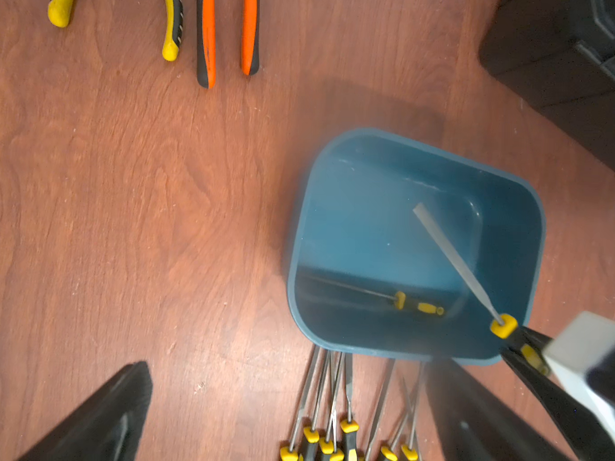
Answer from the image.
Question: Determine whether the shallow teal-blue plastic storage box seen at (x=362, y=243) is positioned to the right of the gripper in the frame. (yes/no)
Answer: yes

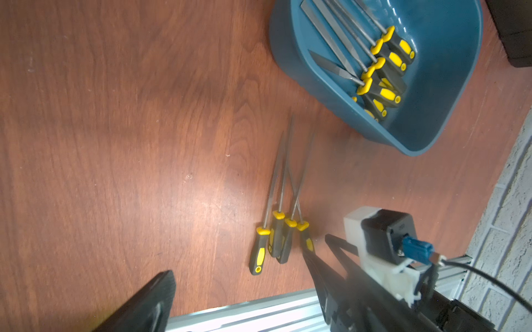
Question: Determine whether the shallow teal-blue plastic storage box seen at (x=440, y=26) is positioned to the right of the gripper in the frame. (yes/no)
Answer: yes

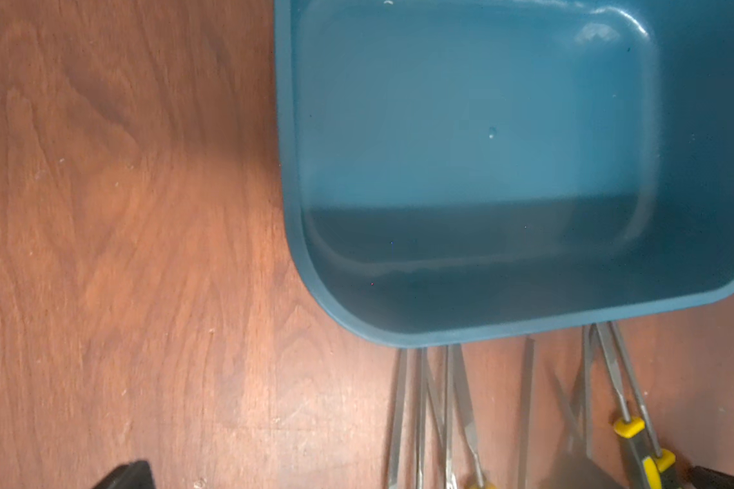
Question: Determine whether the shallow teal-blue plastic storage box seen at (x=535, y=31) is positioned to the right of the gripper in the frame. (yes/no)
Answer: yes

